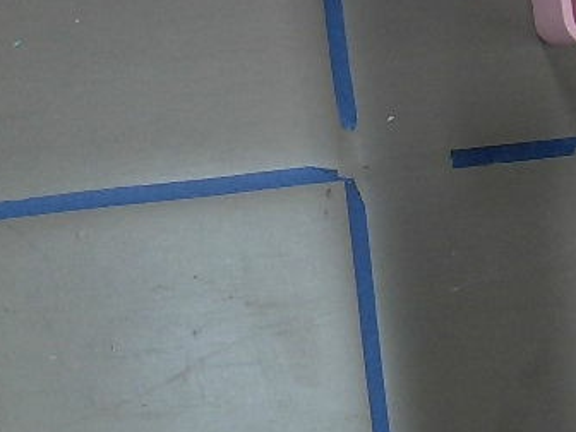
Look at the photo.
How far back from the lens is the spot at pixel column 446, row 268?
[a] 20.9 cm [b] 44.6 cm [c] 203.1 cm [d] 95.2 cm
[b]
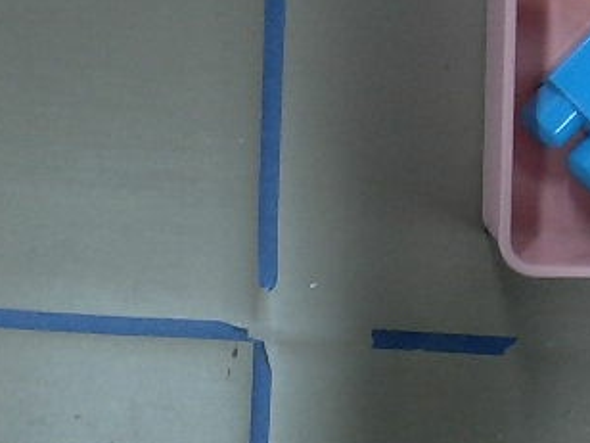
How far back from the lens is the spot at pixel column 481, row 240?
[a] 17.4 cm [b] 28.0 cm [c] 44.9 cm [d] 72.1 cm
[c]
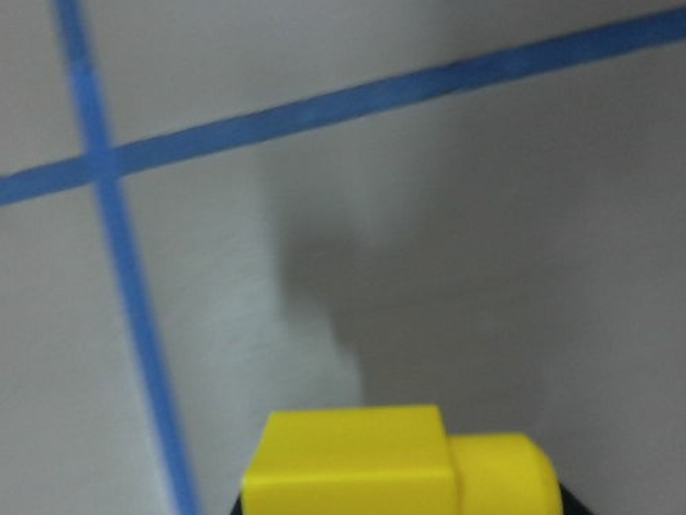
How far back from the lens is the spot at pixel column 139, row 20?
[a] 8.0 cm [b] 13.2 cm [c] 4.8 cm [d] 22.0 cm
[d]
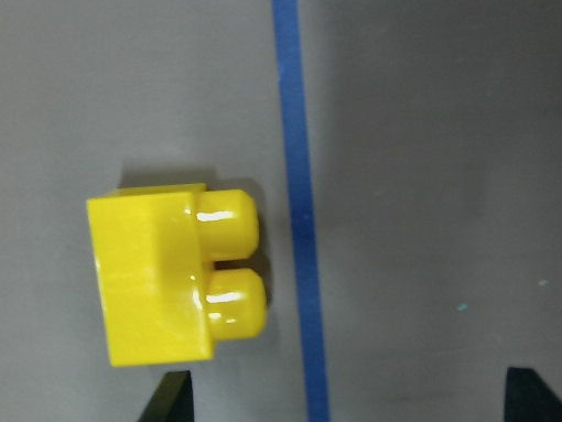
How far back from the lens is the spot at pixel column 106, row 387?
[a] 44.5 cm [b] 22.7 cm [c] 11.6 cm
[b]
